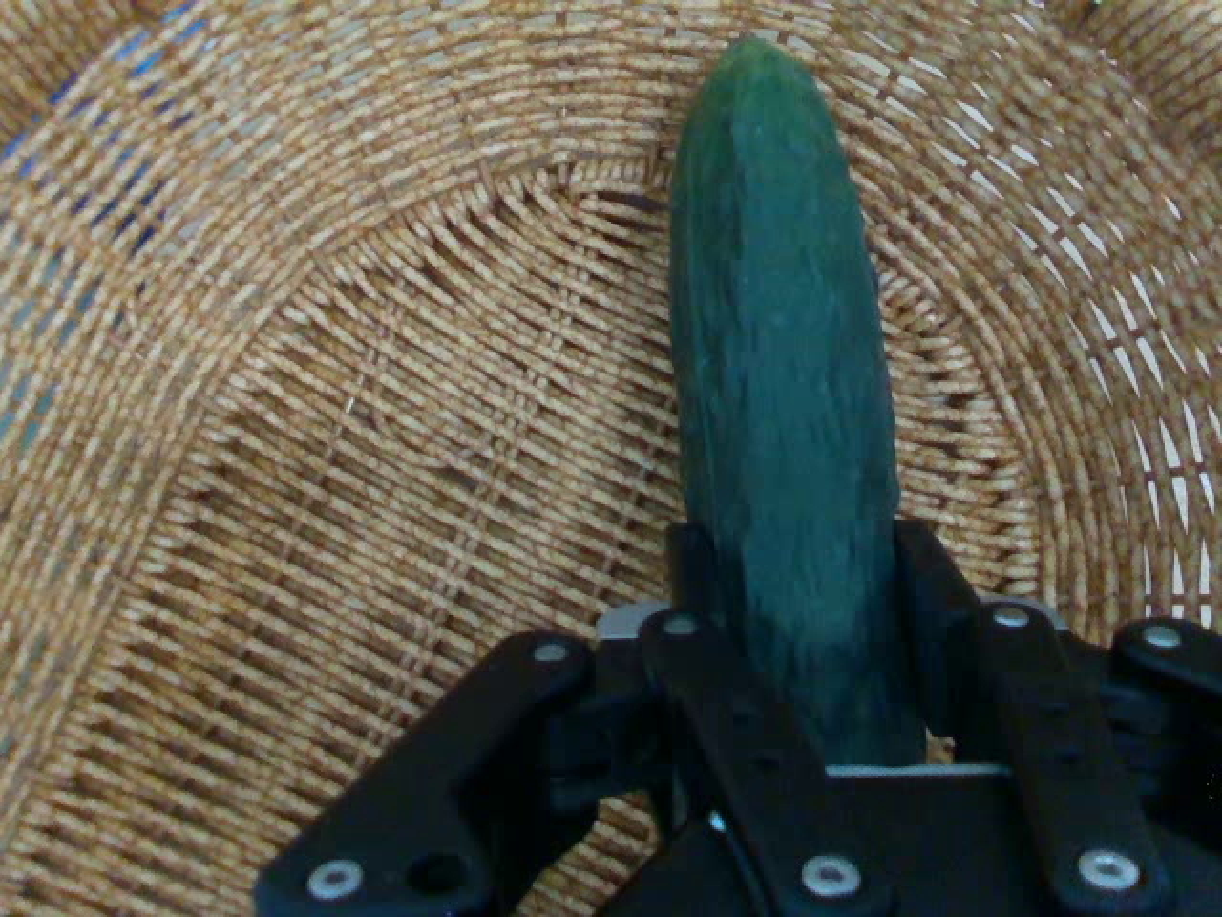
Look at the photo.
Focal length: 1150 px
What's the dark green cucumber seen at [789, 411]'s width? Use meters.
0.035 meters

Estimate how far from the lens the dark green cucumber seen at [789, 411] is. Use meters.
0.181 meters

